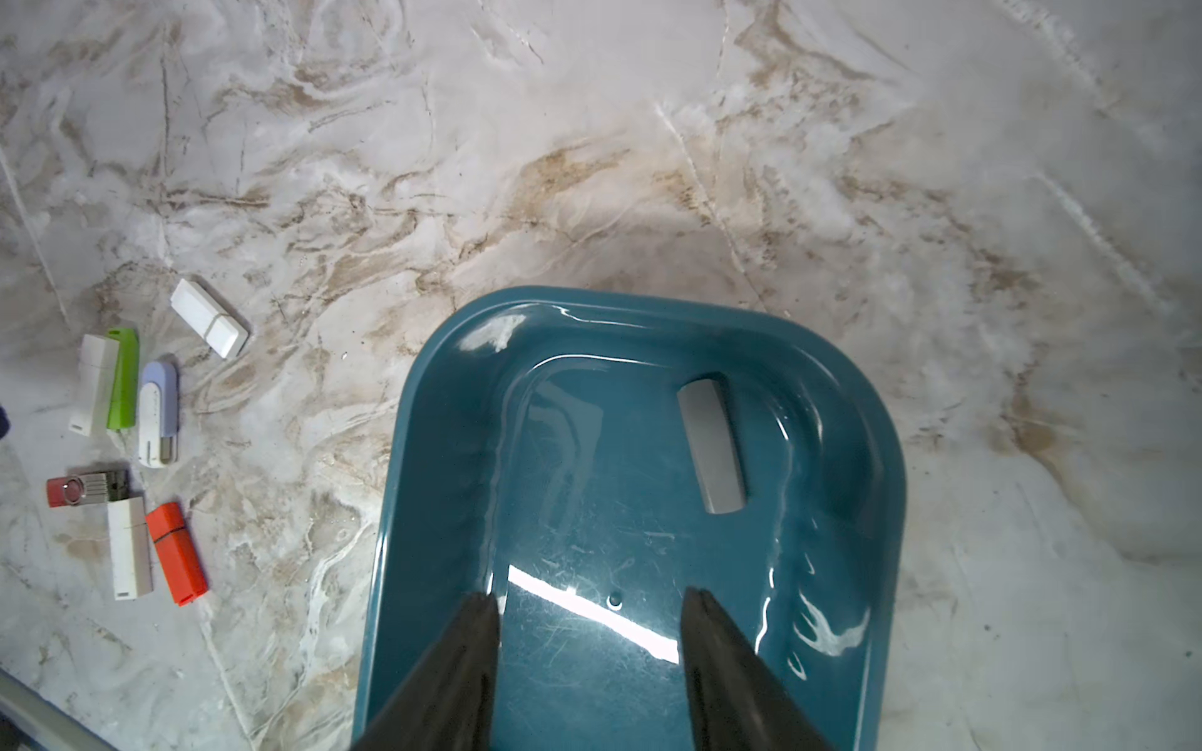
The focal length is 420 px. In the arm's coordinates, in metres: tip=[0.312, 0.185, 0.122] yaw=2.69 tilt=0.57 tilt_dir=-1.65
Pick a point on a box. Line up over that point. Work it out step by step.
Box: pixel (586, 488)
Spot straight below the gripper: (645, 508)
Error right in the image ≈ -0.028 m
Error up in the image ≈ 0.007 m
Image right, in the arm's axes = (cos(yaw), sin(yaw)) = (cos(2.69), sin(2.69)) = (-0.900, 0.436)
Image up, in the arm's axes = (-sin(yaw), cos(yaw)) = (-0.436, -0.900)
Move = error right × image right + error up × image up = -0.028 × (-0.900, 0.436) + 0.007 × (-0.436, -0.900) = (0.022, -0.019) m
New position = tip + move = (0.312, 0.185) + (0.022, -0.019) = (0.334, 0.166) m
Length of the move = √(0.022² + (-0.019)²) = 0.029 m
Lined up to begin with (within 0.02 m)? 0.029 ≥ 0.02, so no
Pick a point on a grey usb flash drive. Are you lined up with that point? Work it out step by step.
Grey usb flash drive: pixel (711, 445)
Spot straight below the gripper: (645, 508)
Error right in the image ≈ 0.029 m
Error up in the image ≈ 0.027 m
Image right, in the arm's axes = (cos(yaw), sin(yaw)) = (cos(2.69), sin(2.69)) = (-0.900, 0.436)
Image up, in the arm's axes = (-sin(yaw), cos(yaw)) = (-0.436, -0.900)
Move = error right × image right + error up × image up = 0.029 × (-0.900, 0.436) + 0.027 × (-0.436, -0.900) = (-0.038, -0.012) m
New position = tip + move = (0.312, 0.185) + (-0.038, -0.012) = (0.274, 0.173) m
Length of the move = √((-0.038)² + (-0.012)²) = 0.040 m
Lined up (within 0.02 m)? 0.040 ≥ 0.02, so no
